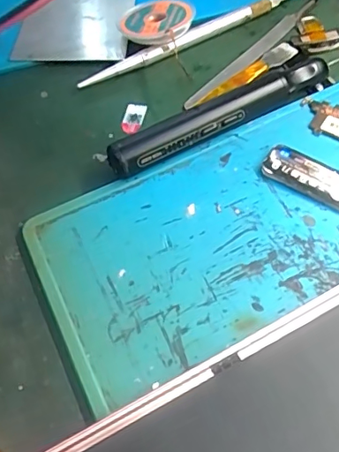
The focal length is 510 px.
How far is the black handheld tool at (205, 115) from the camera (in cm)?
25.5
